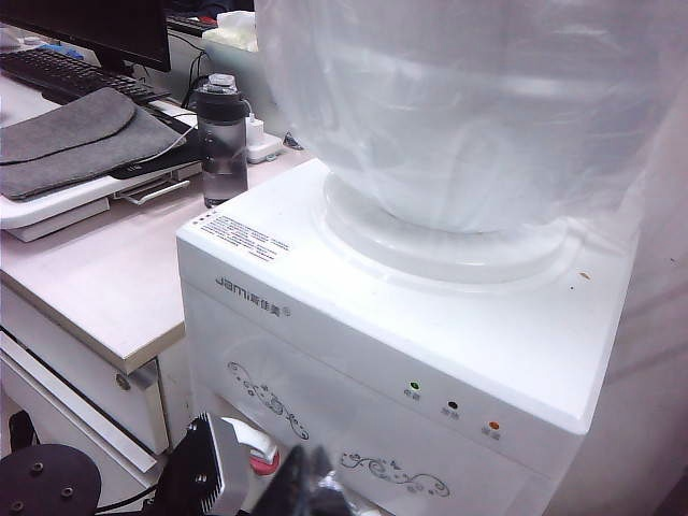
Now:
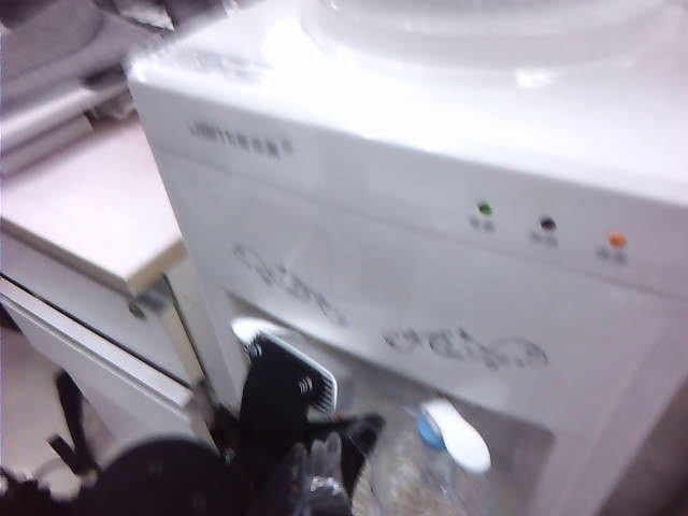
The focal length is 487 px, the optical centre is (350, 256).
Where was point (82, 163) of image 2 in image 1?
[96, 240]
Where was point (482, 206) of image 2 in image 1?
[413, 383]
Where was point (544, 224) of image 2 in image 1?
[450, 404]
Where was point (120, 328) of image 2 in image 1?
[101, 393]
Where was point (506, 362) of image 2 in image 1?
[422, 490]
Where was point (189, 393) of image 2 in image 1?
[151, 461]
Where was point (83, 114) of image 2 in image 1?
[105, 197]
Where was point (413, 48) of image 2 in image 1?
[383, 254]
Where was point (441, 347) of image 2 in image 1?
[376, 470]
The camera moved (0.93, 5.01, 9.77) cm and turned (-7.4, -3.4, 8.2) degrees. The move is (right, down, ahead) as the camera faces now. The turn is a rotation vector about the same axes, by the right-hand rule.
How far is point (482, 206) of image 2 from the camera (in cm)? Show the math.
Match in image 1: (413, 383)
Lens distortion: small
Corrected for the turn = (413, 383) rotated by (7.4, 3.4, -8.2) degrees = (454, 307)
Disparity in y = 307 - 206 = 101 px
Pixels from centre = 307 - 256 = 51 px
Depth = (focal length · move down - pixels from centre · move ahead) / disparity = (487 · 5.01 - 51 · 9.77) / 101 = (2439.87 - 498.27) / 101 = 1941.6 / 101 = 19.2 cm
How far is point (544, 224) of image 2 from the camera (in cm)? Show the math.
Match in image 1: (450, 404)
Lens distortion: small
Corrected for the turn = (450, 404) rotated by (7.4, 3.4, -8.2) degrees = (493, 322)
Disparity in y = 322 - 224 = 98 px
Pixels from centre = 322 - 256 = 66 px
Depth = (focal length · move down - pixels from centre · move ahead) / disparity = (487 · 5.01 - 66 · 9.77) / 98 = (2439.87 - 644.82) / 98 = 1795.05 / 98 = 18.3 cm
